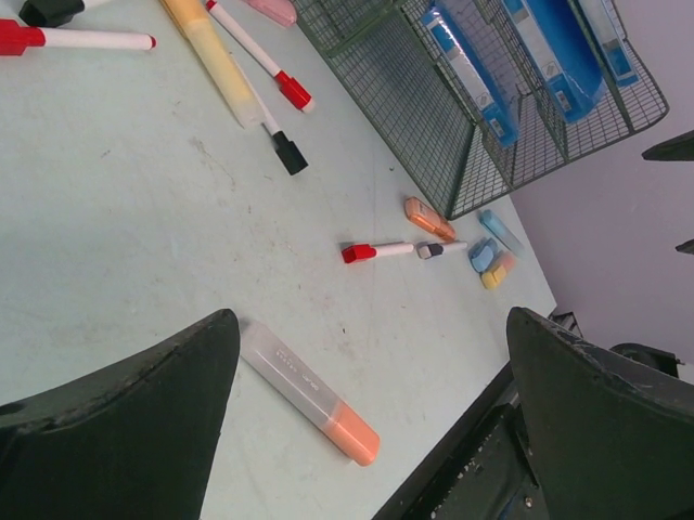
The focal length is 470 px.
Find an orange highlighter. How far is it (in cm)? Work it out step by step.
Position in the image: (269, 356)
Opposite edges: (296, 407), (321, 382)
Apparent size = √((321 - 296)² + (407 - 382)²) = 35 px
Actual size ≈ 2.1 cm
Depth = focal length × actual size / apparent size = 470 × 2.1 / 35 = 28.2 cm
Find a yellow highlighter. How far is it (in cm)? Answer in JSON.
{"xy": [195, 27], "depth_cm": 32.0}
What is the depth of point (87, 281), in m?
0.219
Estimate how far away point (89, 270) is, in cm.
22.1
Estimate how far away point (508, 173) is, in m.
0.505
